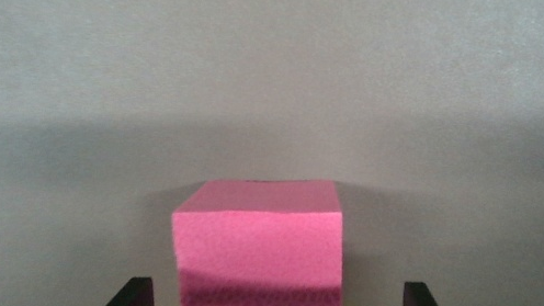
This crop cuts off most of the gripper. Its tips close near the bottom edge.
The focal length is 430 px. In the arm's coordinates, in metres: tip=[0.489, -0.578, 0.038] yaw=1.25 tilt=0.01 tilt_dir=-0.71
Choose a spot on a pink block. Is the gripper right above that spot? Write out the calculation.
Pink block: at (257, 245)
Going straight down, the gripper lands at: (279, 303)
Gap right in the picture: about -0.005 m
Gap up in the picture: about 0.029 m
Picture right, in the arm's axes = (cos(yaw), sin(yaw)) = (cos(1.25), sin(1.25)) = (0.315, 0.949)
Picture up, in the arm's axes = (-sin(yaw), cos(yaw)) = (-0.949, 0.315)
Move = gap right * picture right + gap up * picture up = -0.005 * (0.315, 0.949) + 0.029 * (-0.949, 0.315) = (-0.029, 0.004) m
New position = tip + move = (0.489, -0.578) + (-0.029, 0.004) = (0.460, -0.574) m
Distance to move = sqrt((-0.029)^2 + 0.004^2) = 0.029 m
Lined up (within 0.02 m)? 0.029 >= 0.02, so no
